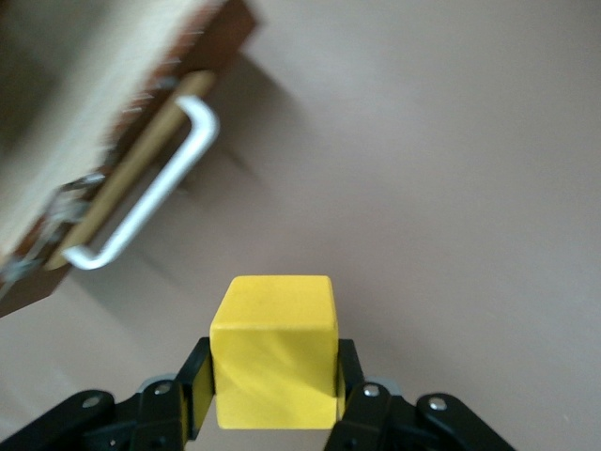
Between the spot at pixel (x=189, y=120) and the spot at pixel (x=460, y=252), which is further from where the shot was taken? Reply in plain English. That's the spot at pixel (x=460, y=252).
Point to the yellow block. (x=274, y=362)
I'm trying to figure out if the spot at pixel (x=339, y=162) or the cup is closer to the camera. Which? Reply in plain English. I can't spot any cup.
